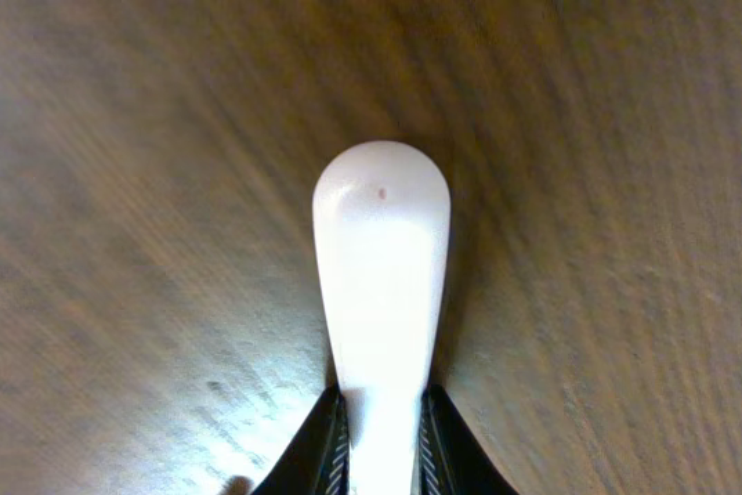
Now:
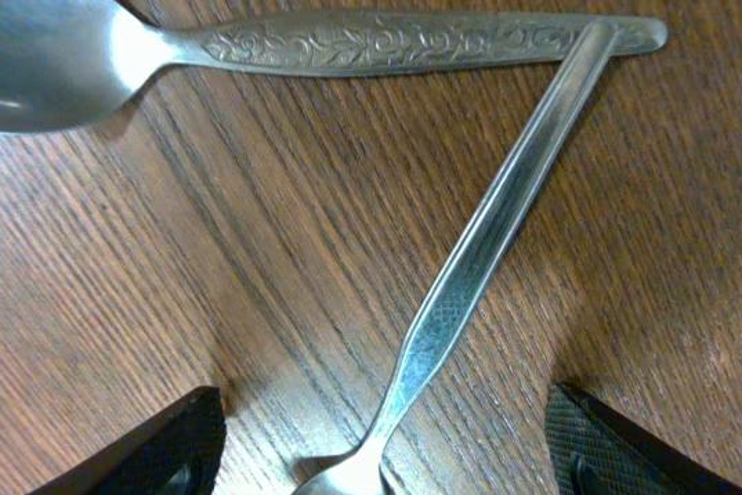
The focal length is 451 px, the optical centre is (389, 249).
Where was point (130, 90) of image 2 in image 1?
out of view
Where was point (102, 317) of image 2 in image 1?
out of view
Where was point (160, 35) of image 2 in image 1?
out of view
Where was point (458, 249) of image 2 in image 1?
out of view
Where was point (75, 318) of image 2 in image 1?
out of view
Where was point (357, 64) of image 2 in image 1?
out of view
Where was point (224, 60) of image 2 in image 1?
out of view
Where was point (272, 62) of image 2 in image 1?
out of view
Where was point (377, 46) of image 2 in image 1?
out of view
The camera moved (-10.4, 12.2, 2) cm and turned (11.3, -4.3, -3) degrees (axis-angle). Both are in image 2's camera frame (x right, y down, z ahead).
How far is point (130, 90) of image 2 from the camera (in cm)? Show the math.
Same point in image 1: out of view, so can't triangulate
Depth by eye ≈ 8.5 cm
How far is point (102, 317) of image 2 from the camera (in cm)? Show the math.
Same point in image 1: out of view, so can't triangulate
Depth by eye ≈ 9.7 cm
